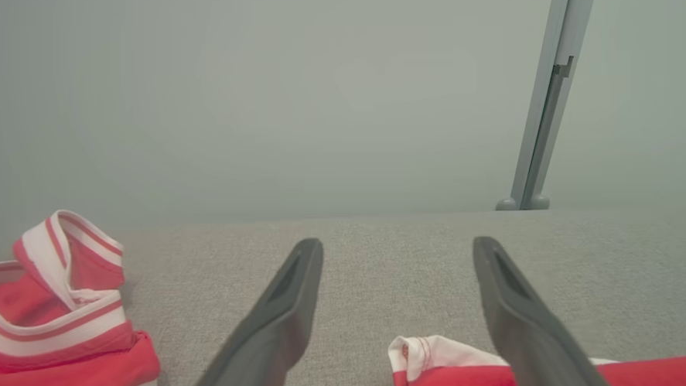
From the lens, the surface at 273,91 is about 62 centimetres away.
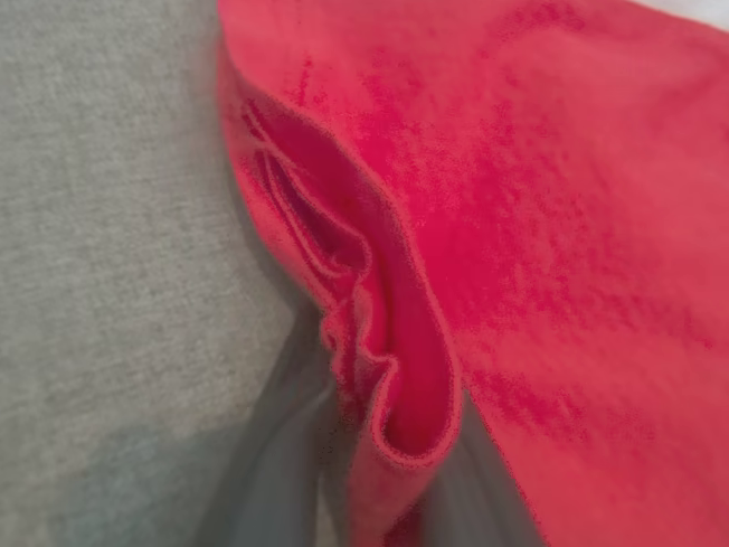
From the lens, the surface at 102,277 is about 9 centimetres away.
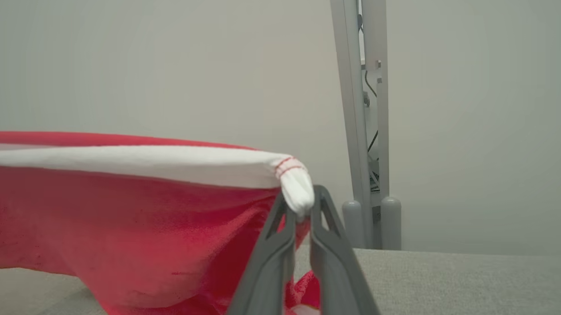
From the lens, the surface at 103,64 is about 60 centimetres away.
